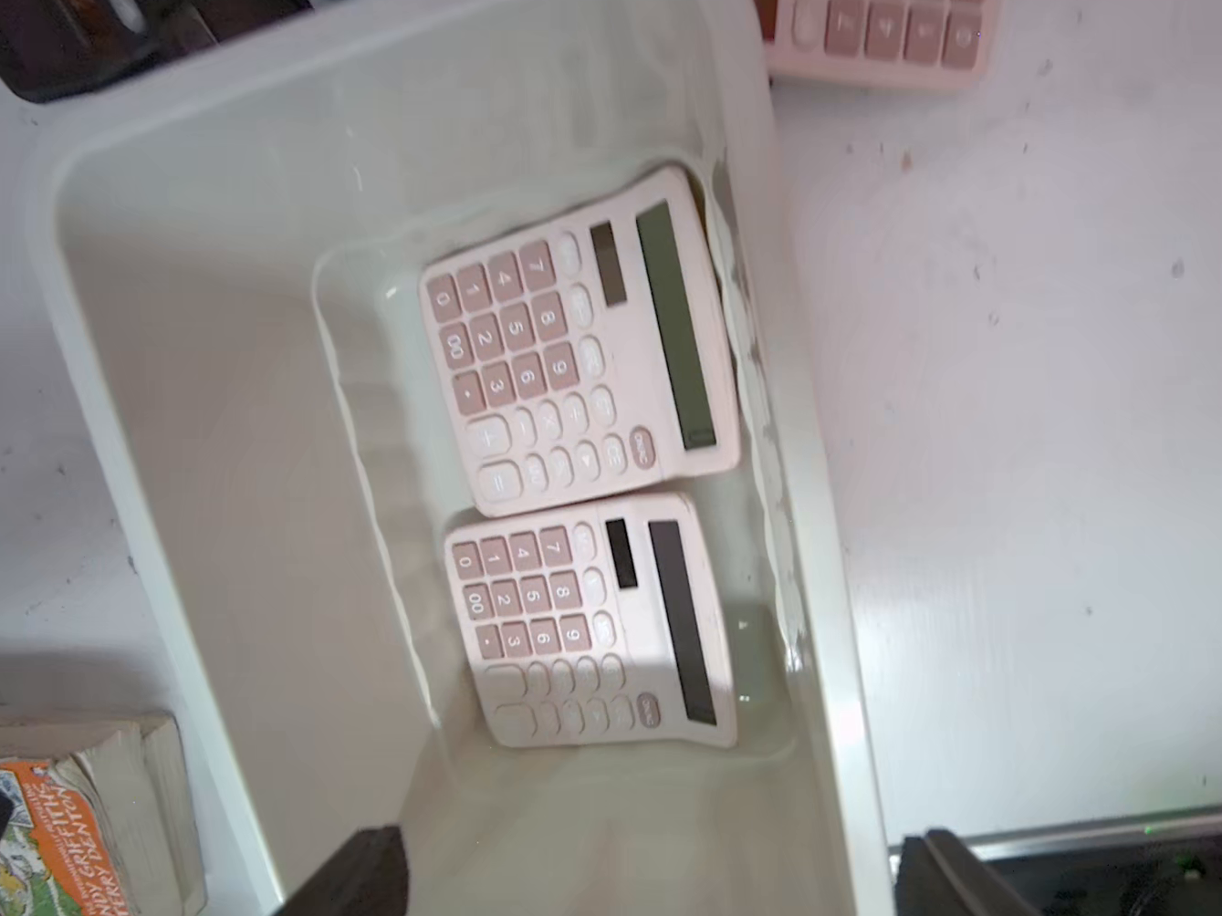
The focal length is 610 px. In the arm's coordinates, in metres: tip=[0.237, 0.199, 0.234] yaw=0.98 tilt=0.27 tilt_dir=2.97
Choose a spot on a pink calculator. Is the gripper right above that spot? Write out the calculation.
Pink calculator: pixel (898, 30)
Going straight down, the gripper lands at: (720, 520)
Offset right in the image ≈ 0.069 m
Offset up in the image ≈ 0.198 m
Image right, in the arm's axes = (cos(yaw), sin(yaw)) = (cos(0.98), sin(0.98)) = (0.557, 0.830)
Image up, in the arm's axes = (-sin(yaw), cos(yaw)) = (-0.830, 0.557)
Move = offset right × image right + offset up × image up = 0.069 × (0.557, 0.830) + 0.198 × (-0.830, 0.557) = (-0.126, 0.168) m
New position = tip + move = (0.237, 0.199) + (-0.126, 0.168) = (0.111, 0.367) m
Length of the move = √((-0.126)² + 0.168²) = 0.210 m
Lined up (within 0.02 m)? 0.210 ≥ 0.02, so no
